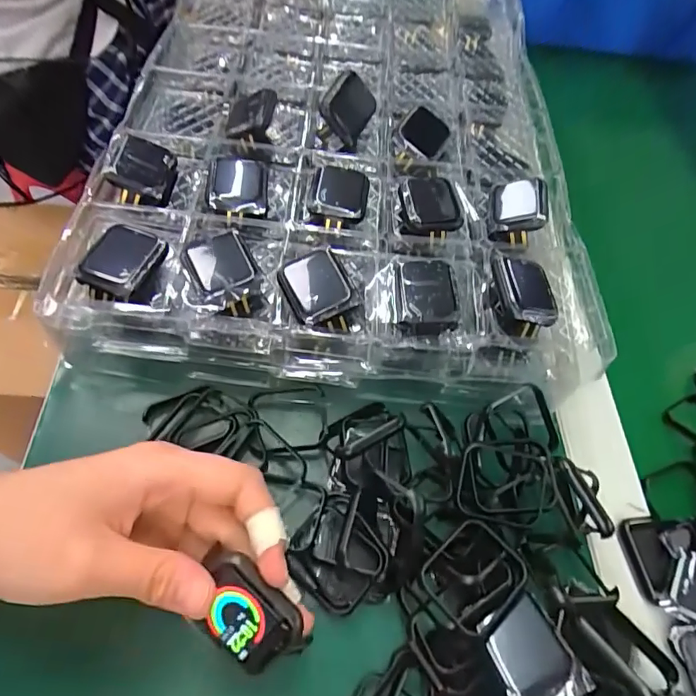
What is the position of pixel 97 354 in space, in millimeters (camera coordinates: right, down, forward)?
(-144, 3, 287)

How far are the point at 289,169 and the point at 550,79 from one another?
36.1 centimetres

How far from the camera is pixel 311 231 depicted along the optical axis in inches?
11.92

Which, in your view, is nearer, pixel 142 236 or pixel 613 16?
pixel 142 236

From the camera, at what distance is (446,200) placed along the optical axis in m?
0.305

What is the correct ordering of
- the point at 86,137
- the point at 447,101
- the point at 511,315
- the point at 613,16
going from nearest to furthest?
the point at 511,315 → the point at 447,101 → the point at 613,16 → the point at 86,137

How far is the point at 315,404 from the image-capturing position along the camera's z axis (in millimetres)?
296

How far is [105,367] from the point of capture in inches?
11.44

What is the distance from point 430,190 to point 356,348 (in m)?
0.116

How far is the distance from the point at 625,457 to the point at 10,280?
758 millimetres

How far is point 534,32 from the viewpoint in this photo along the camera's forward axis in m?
0.510

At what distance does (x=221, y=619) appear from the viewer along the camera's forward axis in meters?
0.198

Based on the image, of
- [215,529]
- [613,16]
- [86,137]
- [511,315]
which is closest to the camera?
[215,529]

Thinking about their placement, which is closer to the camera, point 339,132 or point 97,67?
point 339,132

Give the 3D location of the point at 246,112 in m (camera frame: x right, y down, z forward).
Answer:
(-0.069, -0.161, 0.338)

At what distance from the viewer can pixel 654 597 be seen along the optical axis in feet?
0.835

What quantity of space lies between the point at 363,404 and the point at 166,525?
4.89 inches

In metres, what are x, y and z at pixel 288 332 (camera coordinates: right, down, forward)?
(-0.032, -0.008, 0.265)

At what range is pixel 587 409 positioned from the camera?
275 mm

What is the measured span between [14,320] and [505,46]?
660 millimetres

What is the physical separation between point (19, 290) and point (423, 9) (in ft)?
1.992

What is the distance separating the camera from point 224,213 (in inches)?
11.63

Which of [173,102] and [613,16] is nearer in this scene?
[173,102]
